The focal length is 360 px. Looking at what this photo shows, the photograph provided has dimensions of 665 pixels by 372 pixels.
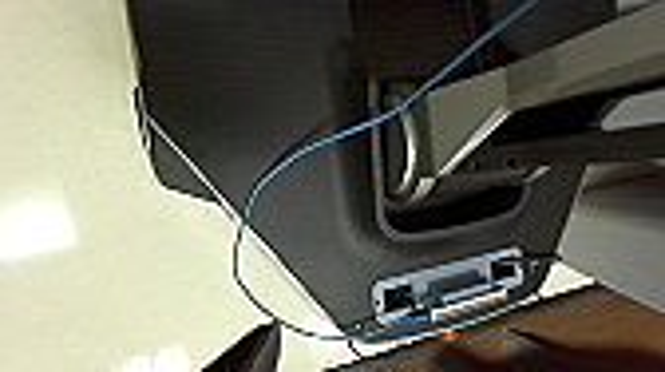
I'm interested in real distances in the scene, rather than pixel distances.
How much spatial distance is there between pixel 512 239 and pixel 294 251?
0.306m

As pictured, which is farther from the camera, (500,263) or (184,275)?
(184,275)

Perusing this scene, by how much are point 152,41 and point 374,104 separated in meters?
0.229

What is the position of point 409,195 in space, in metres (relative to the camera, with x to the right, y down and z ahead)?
(0.078, 0.010, 0.361)

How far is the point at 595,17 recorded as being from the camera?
0.519m

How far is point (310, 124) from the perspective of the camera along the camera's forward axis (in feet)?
1.284

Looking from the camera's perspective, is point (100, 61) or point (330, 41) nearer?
point (330, 41)

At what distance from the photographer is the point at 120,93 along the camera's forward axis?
0.612m

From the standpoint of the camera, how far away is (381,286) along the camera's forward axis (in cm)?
42.6

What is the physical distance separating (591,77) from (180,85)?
0.343 metres

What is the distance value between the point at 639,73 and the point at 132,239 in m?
0.729

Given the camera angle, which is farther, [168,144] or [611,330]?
[611,330]

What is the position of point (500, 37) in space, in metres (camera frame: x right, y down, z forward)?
(0.219, -0.193, 0.466)

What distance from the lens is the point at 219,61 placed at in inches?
14.58

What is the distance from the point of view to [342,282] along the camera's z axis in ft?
1.350

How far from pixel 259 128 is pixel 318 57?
0.101 metres

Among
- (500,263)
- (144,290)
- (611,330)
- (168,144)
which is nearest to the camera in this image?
(168,144)

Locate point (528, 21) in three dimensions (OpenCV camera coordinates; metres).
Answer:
(0.263, -0.221, 0.482)

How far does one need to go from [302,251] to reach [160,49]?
0.254 meters

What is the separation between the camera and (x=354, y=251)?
0.413 metres

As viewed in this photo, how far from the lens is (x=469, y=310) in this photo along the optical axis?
1.544 feet

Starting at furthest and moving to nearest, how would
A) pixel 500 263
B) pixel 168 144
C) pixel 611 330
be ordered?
pixel 611 330 > pixel 500 263 > pixel 168 144

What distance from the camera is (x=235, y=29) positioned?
37.2 centimetres
